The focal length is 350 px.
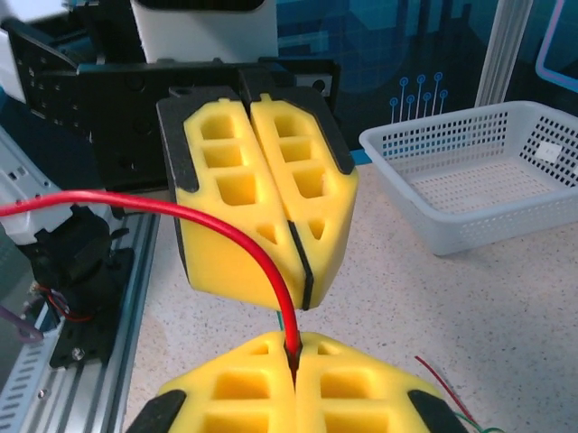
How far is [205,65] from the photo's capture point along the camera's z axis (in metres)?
0.12

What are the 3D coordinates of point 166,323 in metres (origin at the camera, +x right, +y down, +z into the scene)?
(-0.161, 0.135, 0.459)

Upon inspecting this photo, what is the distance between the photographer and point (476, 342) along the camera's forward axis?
1.315 feet

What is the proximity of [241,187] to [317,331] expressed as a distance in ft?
1.21

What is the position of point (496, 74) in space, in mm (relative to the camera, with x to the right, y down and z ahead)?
(418, -296, 711)

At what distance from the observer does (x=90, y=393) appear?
39.3 cm

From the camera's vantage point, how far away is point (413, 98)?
2.422 feet

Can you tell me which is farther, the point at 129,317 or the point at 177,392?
the point at 129,317

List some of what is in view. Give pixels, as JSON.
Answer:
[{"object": "red cable", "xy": [275, 273]}]

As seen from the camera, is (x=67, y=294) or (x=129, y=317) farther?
(x=129, y=317)

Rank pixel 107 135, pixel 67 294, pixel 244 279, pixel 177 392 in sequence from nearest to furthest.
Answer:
pixel 177 392 < pixel 244 279 < pixel 107 135 < pixel 67 294

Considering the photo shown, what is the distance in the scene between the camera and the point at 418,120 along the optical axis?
0.61 metres

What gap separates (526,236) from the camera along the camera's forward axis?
52.0 cm

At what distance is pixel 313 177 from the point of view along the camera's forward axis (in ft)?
0.34

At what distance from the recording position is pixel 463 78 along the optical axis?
728 mm

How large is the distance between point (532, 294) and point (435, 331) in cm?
14.2

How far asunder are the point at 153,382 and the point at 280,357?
1.274 ft

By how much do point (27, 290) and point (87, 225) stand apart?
0.22 meters
